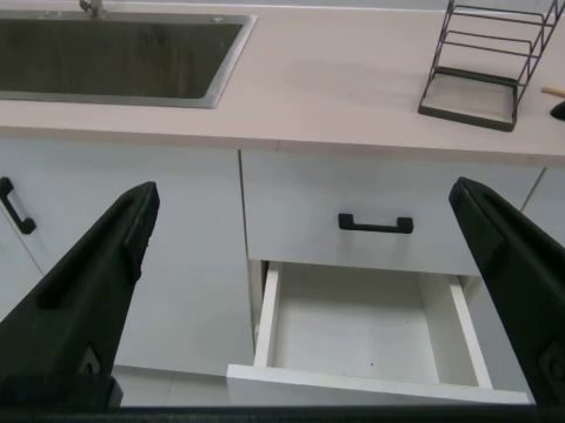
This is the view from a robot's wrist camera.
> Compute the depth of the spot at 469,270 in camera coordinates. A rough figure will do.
approximately 0.60 m
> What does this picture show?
A robot gripper's view of a kitchen counter with a sink, a wire rack and pale cabinets below, one of whose drawers is pulled open.
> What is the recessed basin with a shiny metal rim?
A sink
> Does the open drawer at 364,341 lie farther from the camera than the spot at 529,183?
yes
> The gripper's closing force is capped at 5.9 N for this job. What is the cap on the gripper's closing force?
The closing force is capped at 5.9 N.
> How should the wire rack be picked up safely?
Grip it firmly by one of its thin bars and lift it straight up so it doesn't tip or scrape the counter.
